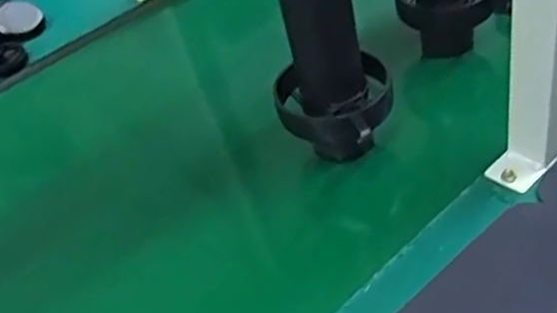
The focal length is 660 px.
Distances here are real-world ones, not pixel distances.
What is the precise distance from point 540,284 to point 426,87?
33.5 cm

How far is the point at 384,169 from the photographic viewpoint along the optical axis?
0.671 metres

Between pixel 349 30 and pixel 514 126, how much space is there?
0.491ft

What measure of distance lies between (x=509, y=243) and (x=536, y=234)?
22 millimetres

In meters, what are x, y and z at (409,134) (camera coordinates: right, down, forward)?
(0.141, -0.024, 0.703)

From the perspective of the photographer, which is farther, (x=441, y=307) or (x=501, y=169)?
(x=501, y=169)

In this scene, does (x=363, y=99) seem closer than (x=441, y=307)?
No

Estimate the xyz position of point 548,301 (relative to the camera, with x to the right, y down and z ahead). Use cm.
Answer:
(18.2, 9.7, 41.7)

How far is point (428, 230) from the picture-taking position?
48.8 centimetres

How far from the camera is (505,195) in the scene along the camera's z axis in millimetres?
500

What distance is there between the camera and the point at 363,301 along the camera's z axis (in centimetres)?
45.5

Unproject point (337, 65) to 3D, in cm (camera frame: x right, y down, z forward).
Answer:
(4.7, -7.1, 52.2)

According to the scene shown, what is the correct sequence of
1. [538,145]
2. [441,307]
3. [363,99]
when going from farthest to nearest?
[363,99]
[538,145]
[441,307]

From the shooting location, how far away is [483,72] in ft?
2.297

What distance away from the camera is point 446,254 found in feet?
1.534

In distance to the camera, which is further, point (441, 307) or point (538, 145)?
point (538, 145)

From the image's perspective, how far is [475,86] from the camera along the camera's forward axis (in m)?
0.702

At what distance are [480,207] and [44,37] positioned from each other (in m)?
0.531

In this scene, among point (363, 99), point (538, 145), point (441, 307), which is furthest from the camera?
point (363, 99)

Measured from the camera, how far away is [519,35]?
0.447 meters

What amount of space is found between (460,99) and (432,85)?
0.114 feet

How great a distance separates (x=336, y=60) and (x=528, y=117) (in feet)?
0.512

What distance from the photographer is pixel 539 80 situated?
1.514ft
